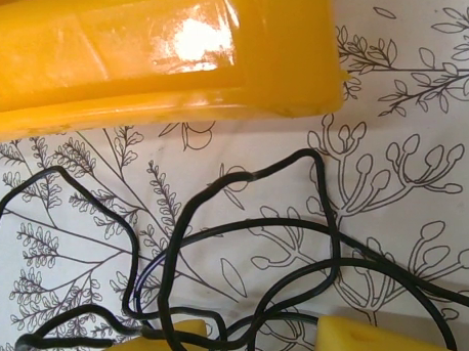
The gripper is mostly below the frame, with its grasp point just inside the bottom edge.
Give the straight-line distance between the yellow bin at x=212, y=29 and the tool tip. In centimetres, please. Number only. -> 6.8
